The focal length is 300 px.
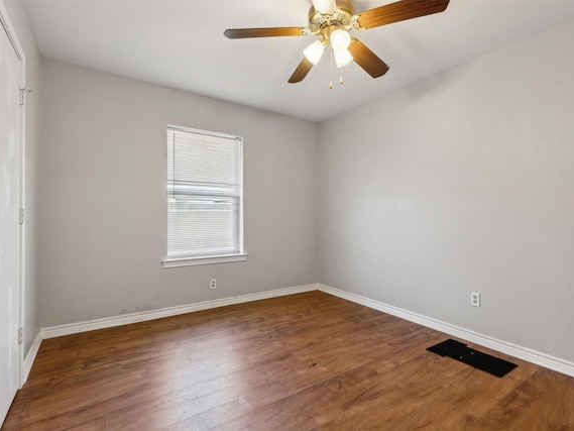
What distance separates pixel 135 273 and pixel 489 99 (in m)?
3.73

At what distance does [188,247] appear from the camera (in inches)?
141

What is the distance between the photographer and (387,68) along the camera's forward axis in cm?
220

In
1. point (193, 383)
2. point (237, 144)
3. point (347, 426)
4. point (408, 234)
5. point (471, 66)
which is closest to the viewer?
point (347, 426)

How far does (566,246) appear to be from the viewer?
213 cm

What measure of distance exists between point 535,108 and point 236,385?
117 inches

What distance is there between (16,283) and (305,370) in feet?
6.32

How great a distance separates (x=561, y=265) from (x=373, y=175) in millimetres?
1957

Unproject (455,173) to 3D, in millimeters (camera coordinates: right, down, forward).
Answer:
(1585, -398, 2807)

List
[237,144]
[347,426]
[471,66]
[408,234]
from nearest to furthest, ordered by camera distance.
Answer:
[347,426] → [471,66] → [408,234] → [237,144]

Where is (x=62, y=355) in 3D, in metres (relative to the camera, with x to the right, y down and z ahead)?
(-1.77, 1.10, 2.45)

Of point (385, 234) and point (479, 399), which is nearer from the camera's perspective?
point (479, 399)

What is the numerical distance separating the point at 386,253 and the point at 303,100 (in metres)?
2.08

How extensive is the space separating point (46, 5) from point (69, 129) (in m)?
1.07

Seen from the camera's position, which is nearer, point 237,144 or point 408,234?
point 408,234

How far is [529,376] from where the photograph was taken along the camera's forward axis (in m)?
2.07

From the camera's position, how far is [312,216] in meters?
4.48

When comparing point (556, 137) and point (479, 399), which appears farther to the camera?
point (556, 137)

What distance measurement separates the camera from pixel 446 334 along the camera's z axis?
2820 mm

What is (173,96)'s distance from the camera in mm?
3402

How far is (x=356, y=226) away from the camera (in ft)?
12.7

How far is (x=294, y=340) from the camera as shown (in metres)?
2.71

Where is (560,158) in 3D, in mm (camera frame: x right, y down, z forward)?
(1998, -413, 2157)
